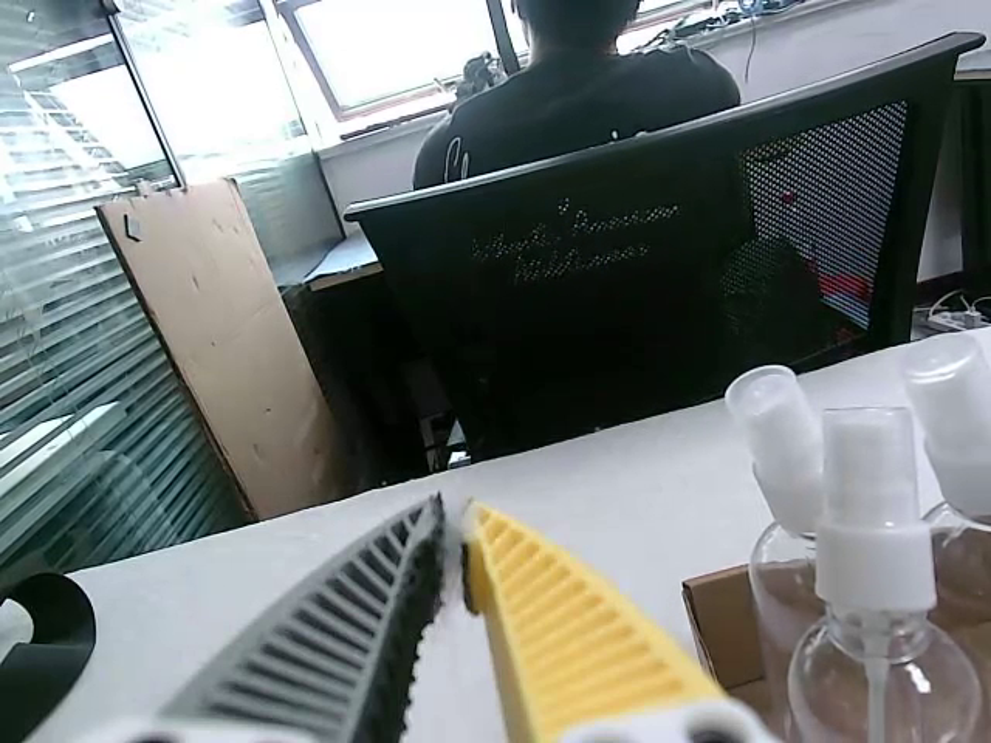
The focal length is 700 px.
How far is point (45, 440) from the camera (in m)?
0.877
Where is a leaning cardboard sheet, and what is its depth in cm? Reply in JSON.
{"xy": [219, 342], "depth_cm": 111.2}
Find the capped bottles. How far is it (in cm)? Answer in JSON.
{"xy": [867, 542], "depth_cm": 15.5}
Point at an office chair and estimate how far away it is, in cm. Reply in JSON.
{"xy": [666, 263], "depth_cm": 57.8}
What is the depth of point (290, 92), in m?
1.857
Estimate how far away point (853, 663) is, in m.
0.162
